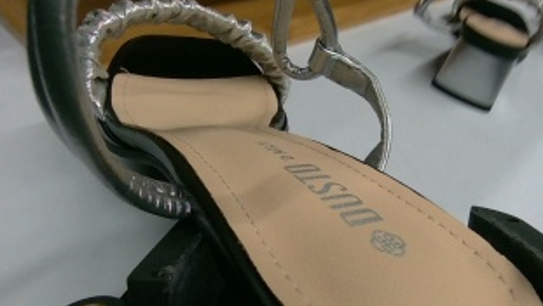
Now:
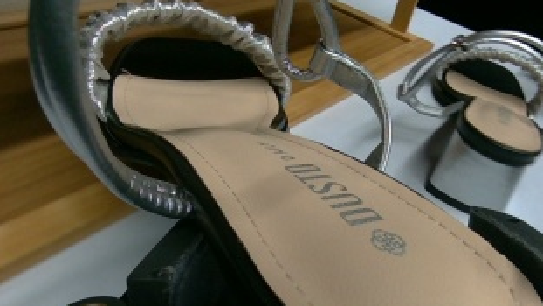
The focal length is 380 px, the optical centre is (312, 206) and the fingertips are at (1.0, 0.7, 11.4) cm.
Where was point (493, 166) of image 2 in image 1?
[485, 59]
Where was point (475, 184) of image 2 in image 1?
[471, 76]
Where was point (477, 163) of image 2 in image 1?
[473, 58]
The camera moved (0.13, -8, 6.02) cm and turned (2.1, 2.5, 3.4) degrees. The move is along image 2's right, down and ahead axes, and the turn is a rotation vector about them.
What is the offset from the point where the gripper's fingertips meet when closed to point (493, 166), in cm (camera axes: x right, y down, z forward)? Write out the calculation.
In image 1: (485, 59)
Lens distortion: small
Without the rotation = (485, 59) rotated by (-2.1, -2.5, -3.4) degrees = (455, 68)
Shift in y = 68 − 166 = -98 px
Pixels from centre = 68 − 206 = -138 px
Depth = (focal length × move down − pixels from centre × move ahead) ÷ shift = (380 × (-8) − (-138) × 6.02) ÷ (-98) = (-3040 − (-830.76)) ÷ (-98) = -2209.24 ÷ (-98) = 22.5 cm
Right of the camera = (x − centre x) × depth ÷ focal length = (493 − 312) × 22.5 ÷ 380 = 10.7 cm
Down from the camera = (y − centre y) × depth ÷ focal length = (166 − 206) × 22.5 ÷ 380 = -2.4 cm
From the fingertips = (right, down, depth) − fingertips = (10.7, -2.4, 22.5) − (1.0, 0.7, 11.4) = (9.7, -3.1, 11.1) cm
Would the fingertips close on that exact spot? no
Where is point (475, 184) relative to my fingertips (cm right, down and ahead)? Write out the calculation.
In image 1: (471, 76)
Lens distortion: small
Without the rotation = (471, 76) rotated by (-2.1, -2.5, -3.4) degrees = (443, 85)
Shift in y = 85 − 184 = -99 px
Pixels from centre = 85 − 206 = -121 px
Depth = (focal length × move down − pixels from centre × move ahead) ÷ shift = (380 × (-8) − (-121) × 6.02) ÷ (-99) = (-3040 − (-728.42)) ÷ (-99) = -2311.58 ÷ (-99) = 23.3 cm
Right of the camera = (x − centre x) × depth ÷ focal length = (475 − 312) × 23.3 ÷ 380 = 10.0 cm
Down from the camera = (y − centre y) × depth ÷ focal length = (184 − 206) × 23.3 ÷ 380 = -1.3 cm
From the fingertips = (right, down, depth) − fingertips = (10.0, -1.3, 23.3) − (1.0, 0.7, 11.4) = (9.0, -2.0, 11.9) cm
Would the fingertips close on that exact spot? no
